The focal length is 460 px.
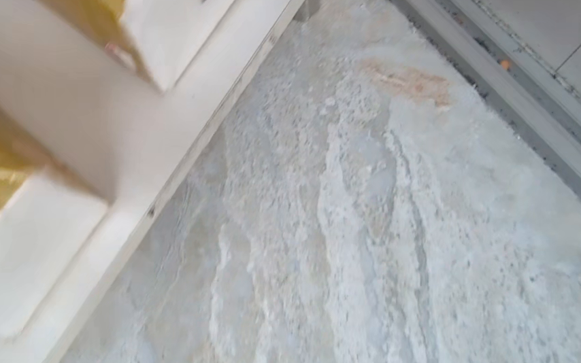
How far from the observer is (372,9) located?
0.328 m

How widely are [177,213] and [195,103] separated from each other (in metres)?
0.084

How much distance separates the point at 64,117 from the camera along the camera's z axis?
0.813 feet

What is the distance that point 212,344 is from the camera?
279 mm

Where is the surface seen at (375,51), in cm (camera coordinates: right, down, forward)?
(5.2, -8.1, 32.1)

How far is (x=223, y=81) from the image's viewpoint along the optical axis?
0.815ft

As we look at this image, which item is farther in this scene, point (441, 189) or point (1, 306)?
point (441, 189)

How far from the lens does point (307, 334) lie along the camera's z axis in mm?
279

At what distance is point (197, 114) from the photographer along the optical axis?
24.5 cm

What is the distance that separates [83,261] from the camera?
227 millimetres

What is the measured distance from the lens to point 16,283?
0.192 metres

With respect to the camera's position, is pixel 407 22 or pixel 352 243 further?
pixel 407 22

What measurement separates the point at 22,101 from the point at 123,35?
11.2cm

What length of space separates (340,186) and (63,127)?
17.3 cm

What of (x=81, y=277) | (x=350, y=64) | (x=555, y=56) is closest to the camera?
(x=81, y=277)

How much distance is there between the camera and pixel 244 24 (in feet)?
0.841

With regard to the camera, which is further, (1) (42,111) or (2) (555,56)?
(2) (555,56)

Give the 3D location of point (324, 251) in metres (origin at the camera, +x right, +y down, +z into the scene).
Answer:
(0.017, 0.040, 0.290)

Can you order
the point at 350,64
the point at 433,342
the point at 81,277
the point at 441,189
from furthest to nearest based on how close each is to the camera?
the point at 350,64 → the point at 441,189 → the point at 433,342 → the point at 81,277

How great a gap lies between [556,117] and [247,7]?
0.769ft

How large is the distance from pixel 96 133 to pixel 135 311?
11.3cm

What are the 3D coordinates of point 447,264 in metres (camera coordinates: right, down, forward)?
(0.084, 0.044, 0.285)

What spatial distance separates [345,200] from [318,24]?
0.118m
